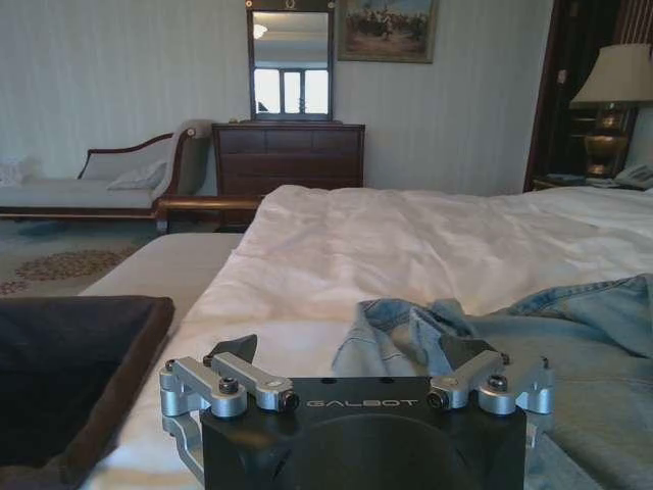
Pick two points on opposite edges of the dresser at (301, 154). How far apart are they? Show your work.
Real span ≈ 114.6 cm
Edges: (216, 160), (363, 151)
Apparent span = sqrt((363 - 216)^2 + (160 - 151)^2) = 147 px
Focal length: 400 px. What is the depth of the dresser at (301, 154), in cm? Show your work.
Depth = focal length * real span / apparent span = 400 * 114.6 / 147 = 311.8 cm
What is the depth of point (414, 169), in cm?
373.1
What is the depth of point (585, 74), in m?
3.293
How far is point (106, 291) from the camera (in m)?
1.126
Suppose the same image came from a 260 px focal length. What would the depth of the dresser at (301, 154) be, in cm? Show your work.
Depth = focal length * real span / apparent span = 260 * 114.6 / 147 = 202.7 cm
